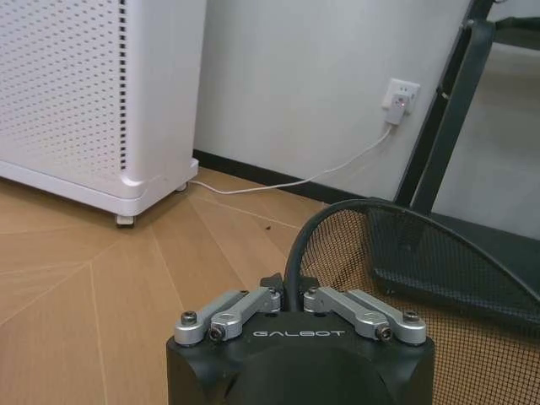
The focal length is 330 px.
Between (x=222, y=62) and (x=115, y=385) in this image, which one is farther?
(x=222, y=62)

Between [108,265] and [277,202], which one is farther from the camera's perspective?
[277,202]

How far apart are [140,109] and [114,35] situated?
13.5 centimetres

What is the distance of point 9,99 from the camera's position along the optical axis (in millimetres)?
694

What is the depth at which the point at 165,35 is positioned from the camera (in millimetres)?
663

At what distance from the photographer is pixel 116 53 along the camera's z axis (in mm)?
595

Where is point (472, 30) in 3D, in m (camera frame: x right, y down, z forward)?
(0.413, -0.360, 0.673)

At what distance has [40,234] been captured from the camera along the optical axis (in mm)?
716

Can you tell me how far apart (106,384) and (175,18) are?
2.225ft

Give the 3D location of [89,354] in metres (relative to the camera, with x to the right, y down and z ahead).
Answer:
(-0.277, 0.225, 0.495)

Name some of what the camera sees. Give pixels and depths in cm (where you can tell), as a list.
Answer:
- wall outlet [399, 95]: 94.7 cm
- white cord [288, 185]

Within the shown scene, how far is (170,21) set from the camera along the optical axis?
66.6 centimetres

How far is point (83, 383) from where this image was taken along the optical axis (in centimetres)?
45.6

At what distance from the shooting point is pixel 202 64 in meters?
1.091

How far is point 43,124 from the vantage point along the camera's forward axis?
0.697m

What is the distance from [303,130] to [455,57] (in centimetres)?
46.5

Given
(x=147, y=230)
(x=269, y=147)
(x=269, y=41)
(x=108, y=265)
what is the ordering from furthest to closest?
1. (x=269, y=147)
2. (x=269, y=41)
3. (x=147, y=230)
4. (x=108, y=265)

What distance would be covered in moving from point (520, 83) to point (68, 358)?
1180 mm
